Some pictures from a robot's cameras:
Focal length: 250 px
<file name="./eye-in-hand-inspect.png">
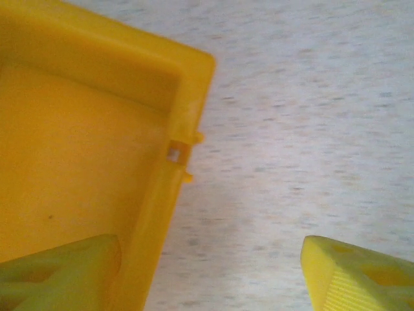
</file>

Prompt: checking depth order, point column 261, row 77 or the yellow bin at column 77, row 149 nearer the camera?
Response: the yellow bin at column 77, row 149

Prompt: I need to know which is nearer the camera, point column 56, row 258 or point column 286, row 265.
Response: point column 56, row 258

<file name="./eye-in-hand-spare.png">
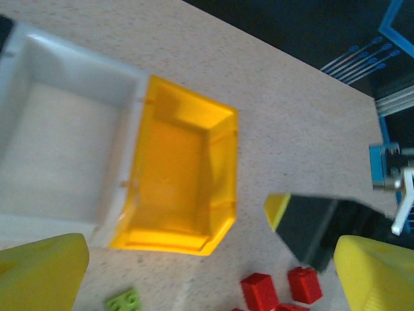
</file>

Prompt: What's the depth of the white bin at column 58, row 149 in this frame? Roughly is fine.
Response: 277 mm

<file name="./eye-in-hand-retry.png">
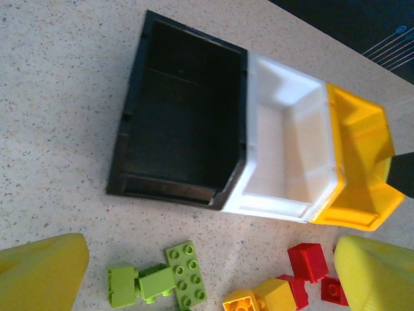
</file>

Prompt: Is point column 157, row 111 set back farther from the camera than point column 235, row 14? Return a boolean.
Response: false

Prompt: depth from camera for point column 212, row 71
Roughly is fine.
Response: 313 mm

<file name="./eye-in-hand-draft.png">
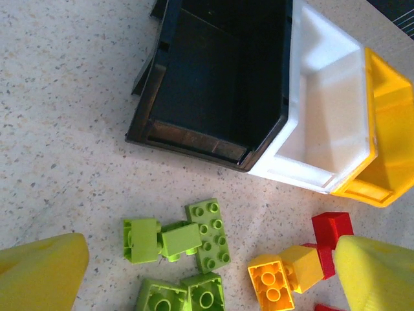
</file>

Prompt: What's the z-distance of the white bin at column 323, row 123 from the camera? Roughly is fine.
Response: 319 mm

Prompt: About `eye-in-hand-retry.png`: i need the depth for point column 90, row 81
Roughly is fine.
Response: 284 mm

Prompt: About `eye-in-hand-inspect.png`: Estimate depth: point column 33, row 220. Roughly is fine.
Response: 136 mm

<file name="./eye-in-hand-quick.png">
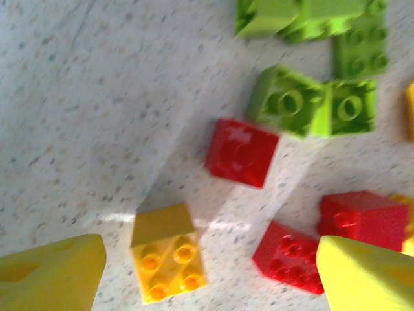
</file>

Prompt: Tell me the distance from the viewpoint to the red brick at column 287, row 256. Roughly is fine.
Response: 153 mm

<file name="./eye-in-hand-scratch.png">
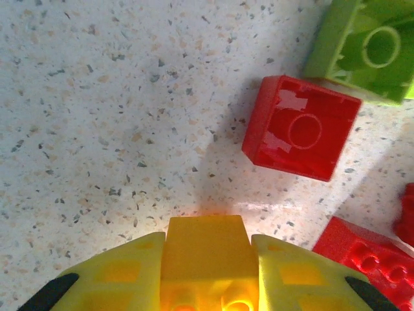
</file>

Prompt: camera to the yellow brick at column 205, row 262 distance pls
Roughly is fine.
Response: 79 mm

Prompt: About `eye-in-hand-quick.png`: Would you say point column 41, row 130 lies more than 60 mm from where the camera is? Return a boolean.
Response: true

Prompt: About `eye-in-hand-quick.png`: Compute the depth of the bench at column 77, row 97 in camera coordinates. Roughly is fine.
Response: 134 mm

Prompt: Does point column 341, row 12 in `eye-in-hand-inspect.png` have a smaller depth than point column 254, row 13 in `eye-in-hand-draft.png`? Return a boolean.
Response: true

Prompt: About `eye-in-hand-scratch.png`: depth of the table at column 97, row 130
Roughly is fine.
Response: 104 mm

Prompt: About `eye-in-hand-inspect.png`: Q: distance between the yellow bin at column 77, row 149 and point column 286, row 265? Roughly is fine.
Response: 148 mm

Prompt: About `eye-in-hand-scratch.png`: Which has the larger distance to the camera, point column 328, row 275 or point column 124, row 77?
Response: point column 124, row 77

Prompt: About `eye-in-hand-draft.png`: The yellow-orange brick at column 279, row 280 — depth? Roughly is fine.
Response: 245 mm

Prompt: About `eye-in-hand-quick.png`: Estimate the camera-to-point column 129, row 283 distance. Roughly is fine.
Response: 157 mm

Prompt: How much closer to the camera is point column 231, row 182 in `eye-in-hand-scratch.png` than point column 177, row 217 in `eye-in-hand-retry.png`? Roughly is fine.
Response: 171 mm

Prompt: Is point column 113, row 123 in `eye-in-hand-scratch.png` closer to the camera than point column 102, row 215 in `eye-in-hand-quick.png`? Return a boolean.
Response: true

